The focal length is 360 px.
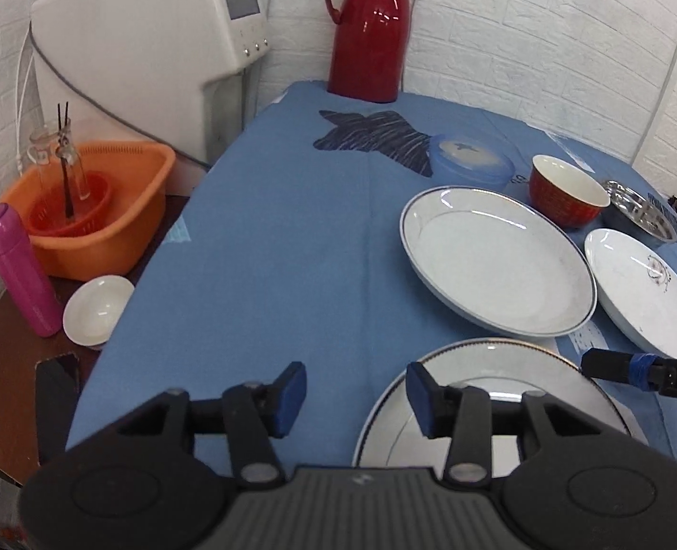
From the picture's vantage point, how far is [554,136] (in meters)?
0.651

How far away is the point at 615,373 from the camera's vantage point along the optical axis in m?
0.154

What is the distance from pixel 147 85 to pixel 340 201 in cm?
43.1

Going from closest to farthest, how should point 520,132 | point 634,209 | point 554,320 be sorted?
point 554,320 < point 634,209 < point 520,132

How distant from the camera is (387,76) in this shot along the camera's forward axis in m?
0.570

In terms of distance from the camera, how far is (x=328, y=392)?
0.196m

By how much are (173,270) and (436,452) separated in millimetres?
217

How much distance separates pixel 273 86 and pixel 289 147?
0.390 meters

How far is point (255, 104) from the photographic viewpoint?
0.723 meters

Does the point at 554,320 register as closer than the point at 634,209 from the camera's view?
Yes

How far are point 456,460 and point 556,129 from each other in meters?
0.883

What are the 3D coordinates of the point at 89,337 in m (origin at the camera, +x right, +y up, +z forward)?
(-0.309, -0.074, 0.354)

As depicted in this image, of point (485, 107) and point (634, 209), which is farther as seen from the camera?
point (485, 107)

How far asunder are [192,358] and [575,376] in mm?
230

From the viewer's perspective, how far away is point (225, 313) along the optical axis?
0.746 ft

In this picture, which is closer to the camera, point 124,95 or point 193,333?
point 193,333

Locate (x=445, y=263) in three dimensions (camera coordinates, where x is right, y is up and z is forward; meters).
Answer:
(0.084, 0.009, 0.272)

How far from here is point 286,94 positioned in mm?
578

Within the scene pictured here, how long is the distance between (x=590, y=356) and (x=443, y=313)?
0.109 metres

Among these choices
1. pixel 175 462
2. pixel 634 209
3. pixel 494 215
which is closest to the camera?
pixel 175 462

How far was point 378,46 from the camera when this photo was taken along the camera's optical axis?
52.9 centimetres

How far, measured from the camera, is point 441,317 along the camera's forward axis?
0.243 m

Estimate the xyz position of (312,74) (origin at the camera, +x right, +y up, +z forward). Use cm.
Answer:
(-6.2, 42.7, 67.1)
